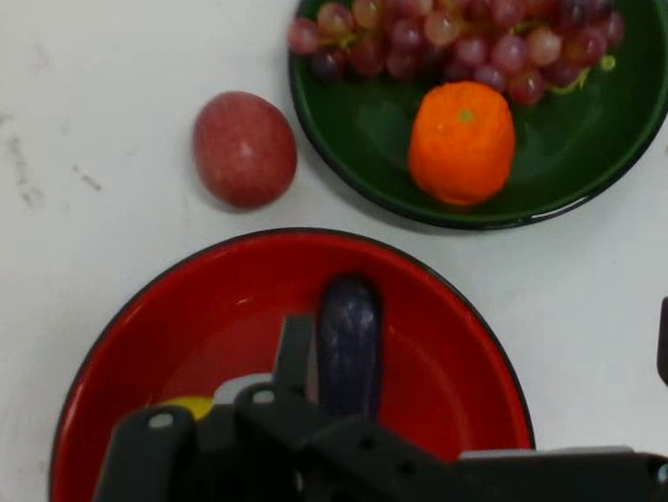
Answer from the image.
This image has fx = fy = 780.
Let me know the depth of the red plate located at 177,302.
roughly 0.430 m
At what distance from the camera does the dark green plate located at 359,121 appear?
roughly 0.469 m
Can you see whether the spot at pixel 632,332 or the spot at pixel 10,174 is farther from the camera?
the spot at pixel 10,174
I need to know which is nearer the camera, the purple eggplant located at 350,342 or the spot at pixel 267,29.
the purple eggplant located at 350,342
What's the camera's distance to the reddish round fruit located at 243,147?
roughly 0.418 m
Need depth of the spot at pixel 274,32 from the camera.
roughly 0.503 m
Kindly provide the distance between the purple eggplant located at 350,342 and the red plate located at 177,302.
roughly 0.102 m
